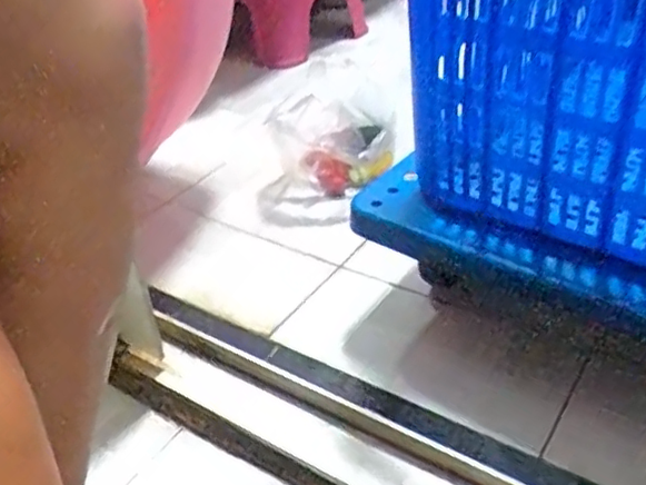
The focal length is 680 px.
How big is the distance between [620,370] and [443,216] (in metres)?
0.199

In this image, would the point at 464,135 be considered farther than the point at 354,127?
No

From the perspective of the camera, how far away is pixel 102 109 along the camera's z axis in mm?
356

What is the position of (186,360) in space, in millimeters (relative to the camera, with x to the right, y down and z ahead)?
(-141, 122, 700)

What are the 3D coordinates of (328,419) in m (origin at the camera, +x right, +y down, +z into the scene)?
(0.005, 0.164, 0.633)

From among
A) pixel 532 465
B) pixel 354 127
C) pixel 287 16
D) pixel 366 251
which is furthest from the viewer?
pixel 287 16

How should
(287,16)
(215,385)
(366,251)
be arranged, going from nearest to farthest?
(215,385)
(366,251)
(287,16)

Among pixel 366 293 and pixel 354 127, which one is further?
pixel 354 127

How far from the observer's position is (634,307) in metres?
0.550

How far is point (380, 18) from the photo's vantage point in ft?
4.817

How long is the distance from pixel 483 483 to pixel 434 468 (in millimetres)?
41

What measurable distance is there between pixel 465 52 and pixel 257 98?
1036mm

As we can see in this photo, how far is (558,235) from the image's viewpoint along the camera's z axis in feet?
1.917

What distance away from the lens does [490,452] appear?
620 mm

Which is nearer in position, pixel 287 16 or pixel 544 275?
pixel 544 275

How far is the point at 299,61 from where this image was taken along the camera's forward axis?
1.395 meters

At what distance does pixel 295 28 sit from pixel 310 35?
4.2 cm

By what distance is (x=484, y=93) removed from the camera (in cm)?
51.1

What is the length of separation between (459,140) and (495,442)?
268 mm

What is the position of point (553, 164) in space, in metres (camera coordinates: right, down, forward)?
(0.170, -0.058, 0.516)

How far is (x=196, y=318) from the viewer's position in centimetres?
72.2

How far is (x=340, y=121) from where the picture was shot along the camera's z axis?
895mm

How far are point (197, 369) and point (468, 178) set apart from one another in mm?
326
